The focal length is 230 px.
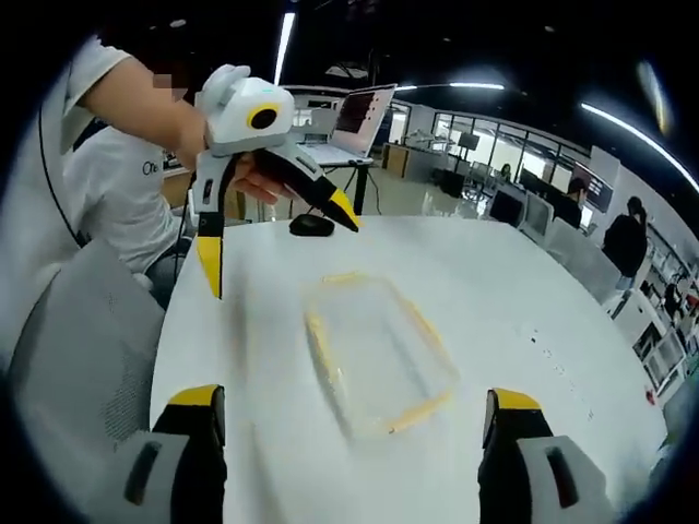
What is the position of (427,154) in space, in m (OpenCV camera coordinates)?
(1.673, -2.691, 4.288)

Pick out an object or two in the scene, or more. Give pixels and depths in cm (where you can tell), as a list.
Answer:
- white shirt (109, 197)
- counter (524, 295): 42.5 cm

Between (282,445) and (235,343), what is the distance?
144 millimetres

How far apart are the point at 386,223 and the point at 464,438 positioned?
20.83 inches

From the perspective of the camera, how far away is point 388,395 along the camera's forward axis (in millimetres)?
235

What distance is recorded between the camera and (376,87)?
0.525m

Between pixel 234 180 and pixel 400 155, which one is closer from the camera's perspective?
pixel 234 180

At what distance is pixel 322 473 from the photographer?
6.22 inches

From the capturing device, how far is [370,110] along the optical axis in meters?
0.550

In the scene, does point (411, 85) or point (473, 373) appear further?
point (411, 85)

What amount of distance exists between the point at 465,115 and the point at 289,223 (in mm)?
6270

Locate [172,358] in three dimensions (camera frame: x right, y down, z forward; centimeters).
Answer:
(-23.2, 10.4, 22.0)

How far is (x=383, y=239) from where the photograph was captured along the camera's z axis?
0.527m

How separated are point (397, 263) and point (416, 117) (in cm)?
652.3

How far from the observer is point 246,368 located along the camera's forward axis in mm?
237

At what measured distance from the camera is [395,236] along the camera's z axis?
0.547 m

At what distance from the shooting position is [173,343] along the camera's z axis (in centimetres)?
23.7

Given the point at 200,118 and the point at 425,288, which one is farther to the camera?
the point at 425,288
